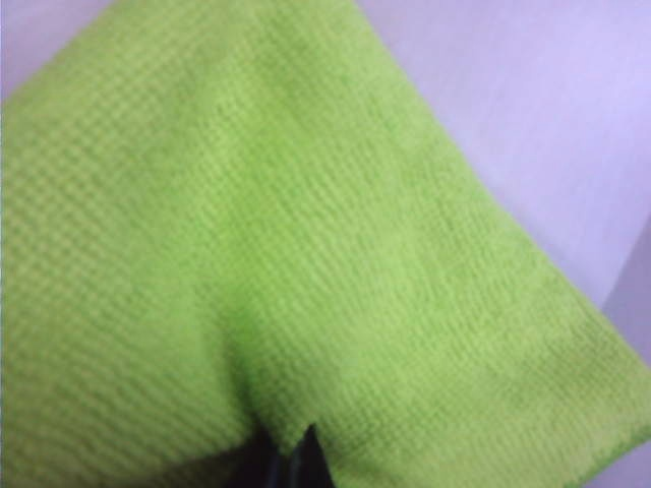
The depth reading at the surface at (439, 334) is 10.4 centimetres.
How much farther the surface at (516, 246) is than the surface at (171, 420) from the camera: 2.4 centimetres.
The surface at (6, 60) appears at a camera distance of 8.3 centimetres.
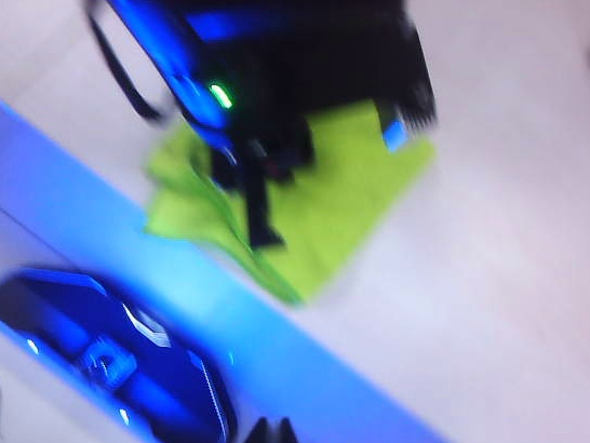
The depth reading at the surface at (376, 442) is 33.6 centimetres.
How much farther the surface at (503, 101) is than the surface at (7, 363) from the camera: 7.3 centimetres.
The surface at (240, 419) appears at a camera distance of 33.2 centimetres.
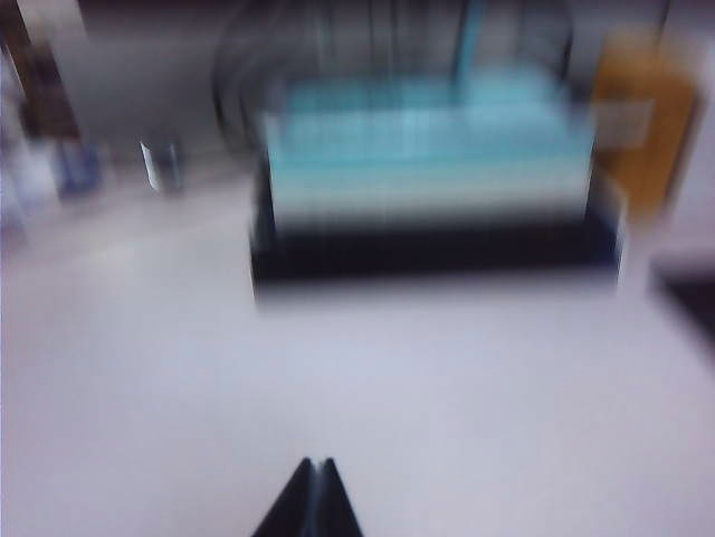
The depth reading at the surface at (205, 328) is 39.3 centimetres.
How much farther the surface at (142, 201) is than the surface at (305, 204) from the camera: 18.4 centimetres.
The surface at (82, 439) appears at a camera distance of 30.8 centimetres.
